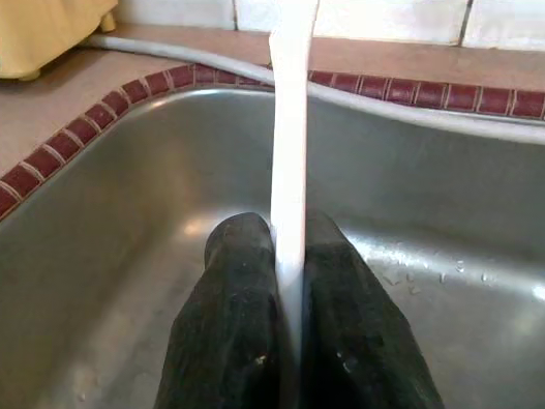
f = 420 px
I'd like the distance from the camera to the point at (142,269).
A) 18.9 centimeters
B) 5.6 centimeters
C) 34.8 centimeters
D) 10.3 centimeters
C)

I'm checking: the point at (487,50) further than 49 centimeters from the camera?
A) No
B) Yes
A)

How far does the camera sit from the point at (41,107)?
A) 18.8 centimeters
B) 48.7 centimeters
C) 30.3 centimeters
C)

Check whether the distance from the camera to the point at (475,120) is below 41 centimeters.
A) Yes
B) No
A)

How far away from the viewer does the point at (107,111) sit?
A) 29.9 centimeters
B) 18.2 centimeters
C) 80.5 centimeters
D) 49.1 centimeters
A)

